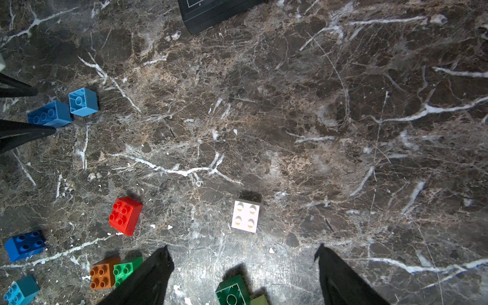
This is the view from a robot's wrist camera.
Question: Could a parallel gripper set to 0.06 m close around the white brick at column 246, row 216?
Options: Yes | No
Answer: Yes

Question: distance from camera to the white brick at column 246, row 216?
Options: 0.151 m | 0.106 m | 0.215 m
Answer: 0.215 m

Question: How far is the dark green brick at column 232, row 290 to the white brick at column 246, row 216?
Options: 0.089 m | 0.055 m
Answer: 0.089 m

